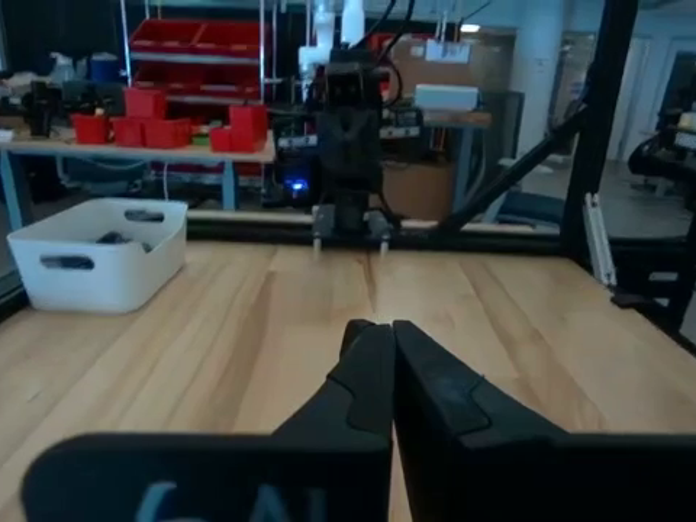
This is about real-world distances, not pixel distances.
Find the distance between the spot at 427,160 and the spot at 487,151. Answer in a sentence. The 3D distance between the spot at 427,160 and the spot at 487,151 comes to 0.32 metres.
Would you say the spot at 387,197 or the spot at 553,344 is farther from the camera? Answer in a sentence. As for the spot at 387,197 and the spot at 553,344, the farther away is the spot at 387,197.
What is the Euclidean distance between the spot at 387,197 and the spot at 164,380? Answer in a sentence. The spot at 164,380 lies at a distance from the spot at 387,197 of about 2.11 metres.
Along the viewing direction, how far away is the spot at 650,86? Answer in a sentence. The estimated depth of the spot at 650,86 from the camera is 4.76 metres.
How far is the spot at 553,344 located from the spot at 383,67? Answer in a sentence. The segment joining the spot at 553,344 and the spot at 383,67 has a length of 0.39 metres.
